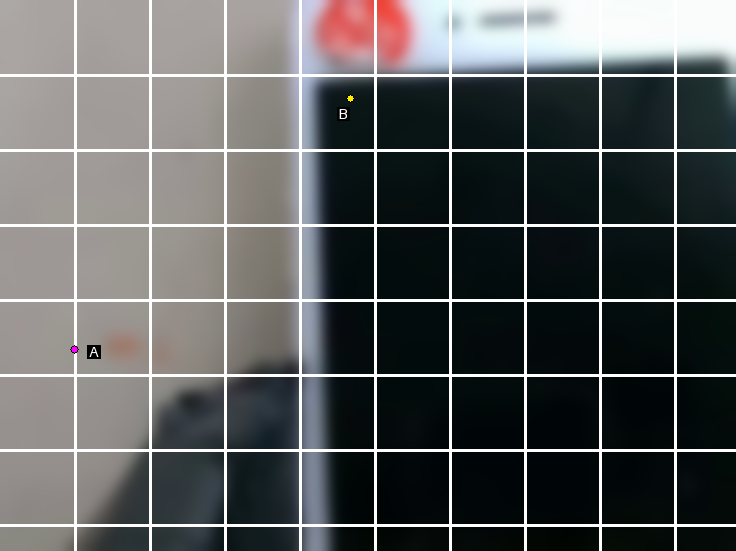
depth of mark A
112 mm.

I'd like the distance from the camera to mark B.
107 mm.

